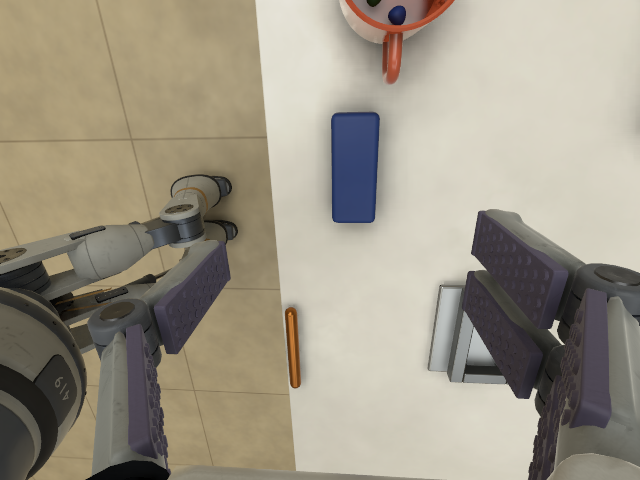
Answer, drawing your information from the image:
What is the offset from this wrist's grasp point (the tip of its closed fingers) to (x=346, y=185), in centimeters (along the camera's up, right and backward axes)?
(7.2, 1.9, -23.0)

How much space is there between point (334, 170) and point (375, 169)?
0.144 feet

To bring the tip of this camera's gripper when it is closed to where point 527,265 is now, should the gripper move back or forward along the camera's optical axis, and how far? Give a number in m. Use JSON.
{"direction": "back", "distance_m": 0.037}

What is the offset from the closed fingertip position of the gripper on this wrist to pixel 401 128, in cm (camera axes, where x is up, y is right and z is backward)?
(13.4, 8.0, -23.0)

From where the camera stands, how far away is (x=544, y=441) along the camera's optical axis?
0.234 ft

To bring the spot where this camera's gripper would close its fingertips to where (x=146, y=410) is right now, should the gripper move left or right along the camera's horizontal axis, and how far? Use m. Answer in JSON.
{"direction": "left", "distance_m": 0.043}

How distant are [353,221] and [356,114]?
0.378 feet

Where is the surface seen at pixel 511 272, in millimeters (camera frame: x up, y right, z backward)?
(-10, 58, -99)

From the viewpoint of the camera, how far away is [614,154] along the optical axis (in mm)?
354

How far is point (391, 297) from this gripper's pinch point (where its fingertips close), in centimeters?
33.8

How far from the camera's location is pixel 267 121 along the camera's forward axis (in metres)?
0.367

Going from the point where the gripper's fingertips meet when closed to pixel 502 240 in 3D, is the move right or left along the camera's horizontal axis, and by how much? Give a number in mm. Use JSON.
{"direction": "right", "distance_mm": 49}

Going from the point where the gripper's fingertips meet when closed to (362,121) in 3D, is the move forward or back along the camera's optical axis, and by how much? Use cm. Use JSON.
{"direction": "forward", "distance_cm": 20.1}

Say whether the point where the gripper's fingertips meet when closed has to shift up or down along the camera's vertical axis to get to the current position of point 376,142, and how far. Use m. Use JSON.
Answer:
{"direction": "up", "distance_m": 0.113}

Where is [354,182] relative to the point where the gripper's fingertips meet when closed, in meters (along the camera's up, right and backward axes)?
(0.075, 0.028, -0.228)

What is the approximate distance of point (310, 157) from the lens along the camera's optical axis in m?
0.379

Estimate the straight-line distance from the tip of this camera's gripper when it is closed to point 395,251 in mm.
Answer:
303

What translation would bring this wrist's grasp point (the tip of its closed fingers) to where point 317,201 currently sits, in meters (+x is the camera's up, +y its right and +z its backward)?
(0.059, -0.013, -0.271)

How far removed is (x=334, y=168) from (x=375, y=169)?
0.044 meters

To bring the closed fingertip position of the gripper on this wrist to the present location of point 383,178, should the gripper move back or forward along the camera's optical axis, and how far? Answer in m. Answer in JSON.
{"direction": "forward", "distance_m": 0.253}
